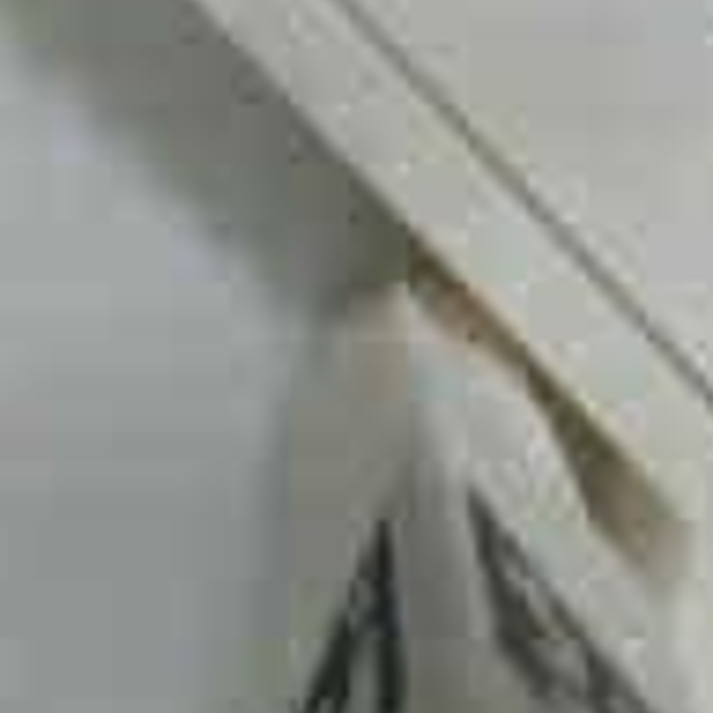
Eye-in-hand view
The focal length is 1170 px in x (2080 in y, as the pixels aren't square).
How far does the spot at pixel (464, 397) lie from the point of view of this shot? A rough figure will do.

Approx. 10cm.

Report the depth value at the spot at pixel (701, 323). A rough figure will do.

Approx. 11cm.

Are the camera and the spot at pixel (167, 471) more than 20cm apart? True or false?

False.

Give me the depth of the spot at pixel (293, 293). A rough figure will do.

Approx. 14cm.

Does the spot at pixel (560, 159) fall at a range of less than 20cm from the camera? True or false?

True.

